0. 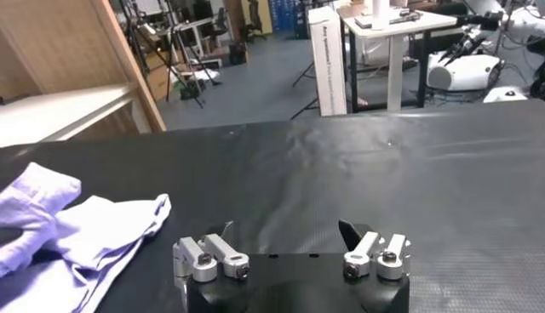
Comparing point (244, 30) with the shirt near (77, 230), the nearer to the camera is the shirt near (77, 230).
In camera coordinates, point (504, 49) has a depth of 2.780 meters.
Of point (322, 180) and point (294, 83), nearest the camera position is point (322, 180).
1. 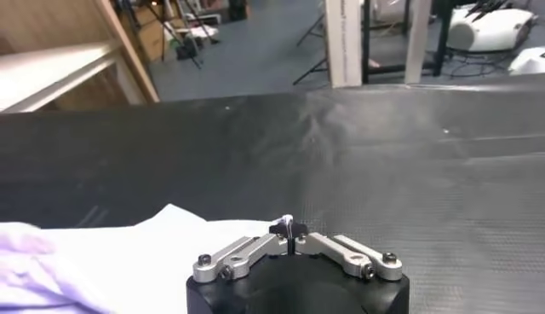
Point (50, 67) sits 0.919 meters from the camera.
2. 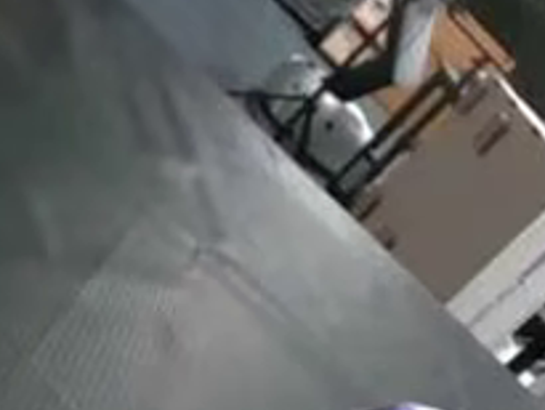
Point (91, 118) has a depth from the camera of 0.361 meters.
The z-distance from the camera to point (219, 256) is 0.354 meters.
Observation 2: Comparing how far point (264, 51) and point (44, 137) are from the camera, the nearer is point (44, 137).
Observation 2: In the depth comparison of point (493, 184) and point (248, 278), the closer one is point (248, 278).
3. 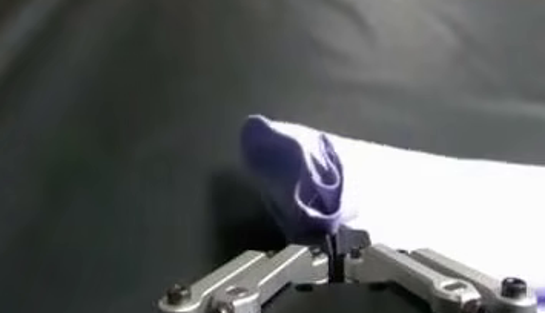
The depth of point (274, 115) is 0.333 meters.
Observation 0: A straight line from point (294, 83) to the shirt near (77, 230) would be 3.212 meters long.
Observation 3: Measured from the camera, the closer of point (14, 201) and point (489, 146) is point (14, 201).
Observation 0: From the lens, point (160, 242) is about 0.331 meters away.
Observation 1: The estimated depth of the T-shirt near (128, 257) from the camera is 0.239 meters.
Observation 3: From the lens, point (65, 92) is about 0.331 meters away.
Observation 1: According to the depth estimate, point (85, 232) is 0.269 meters from the camera.
